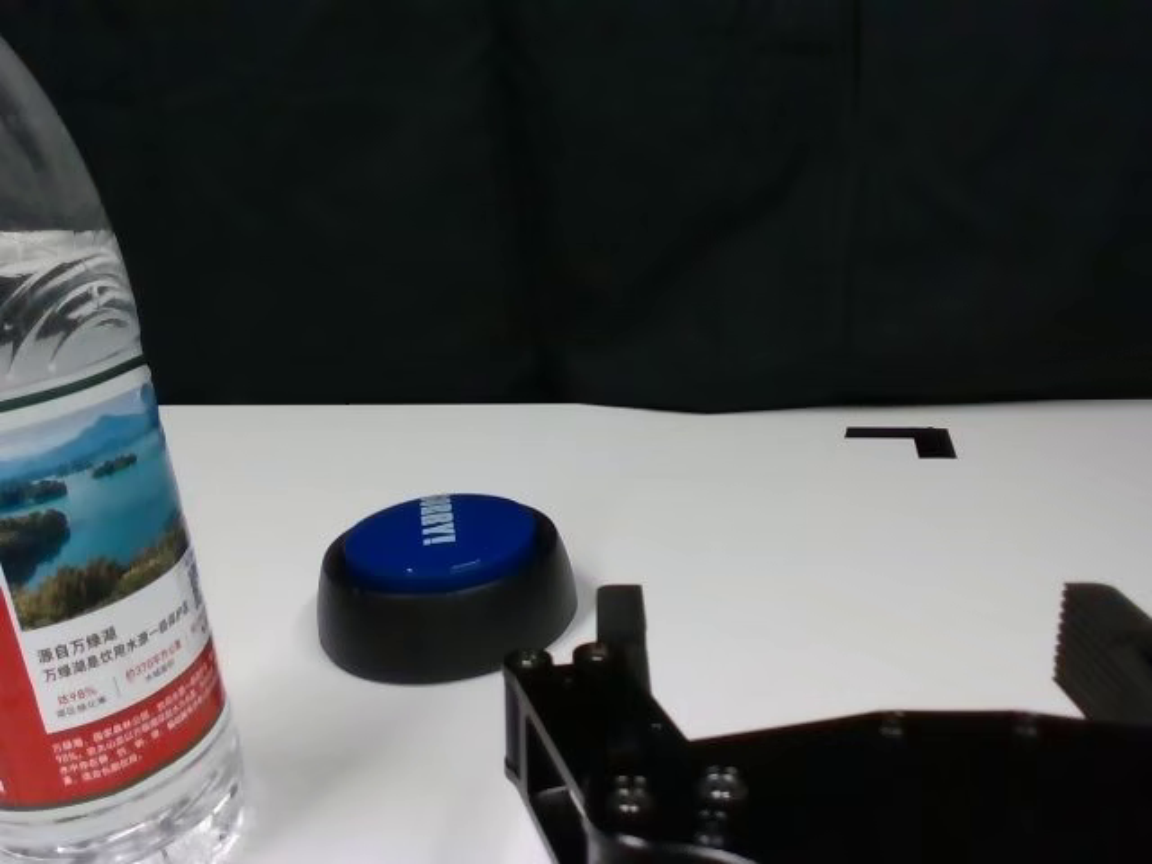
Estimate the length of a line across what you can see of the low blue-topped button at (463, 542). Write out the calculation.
Actual span ≈ 6.3 cm
Opposite edges: (344, 551), (536, 537)
Span in pixels = sqrt((536 - 344)^2 + (551 - 537)^2) = 193 px
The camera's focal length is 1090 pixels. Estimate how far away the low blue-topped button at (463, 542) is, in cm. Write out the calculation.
Distance from the camera = focal length * actual span / span in pixels = 1090 * 6.3 / 193 = 35.6 cm
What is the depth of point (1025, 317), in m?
0.53
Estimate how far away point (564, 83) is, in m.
0.54
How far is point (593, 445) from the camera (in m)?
0.54
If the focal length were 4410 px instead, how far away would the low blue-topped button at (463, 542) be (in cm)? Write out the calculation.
Distance from the camera = focal length * actual span / span in pixels = 4410 * 6.3 / 193 = 144.0 cm
